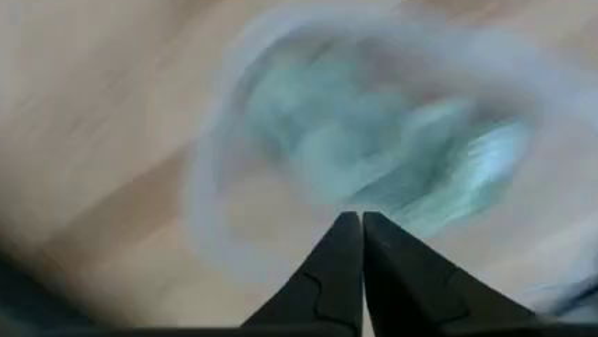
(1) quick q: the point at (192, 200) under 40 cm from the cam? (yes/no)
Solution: Yes
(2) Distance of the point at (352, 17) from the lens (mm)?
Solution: The camera is 151 mm from the point at (352, 17).
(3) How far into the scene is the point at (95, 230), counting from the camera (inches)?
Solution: Maybe 7.5 in.
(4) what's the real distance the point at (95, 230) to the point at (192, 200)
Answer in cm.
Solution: It's about 4.3 cm.
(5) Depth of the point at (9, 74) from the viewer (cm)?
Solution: Looks like 15.3 cm.
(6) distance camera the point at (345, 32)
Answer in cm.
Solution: The camera is 15.3 cm from the point at (345, 32).
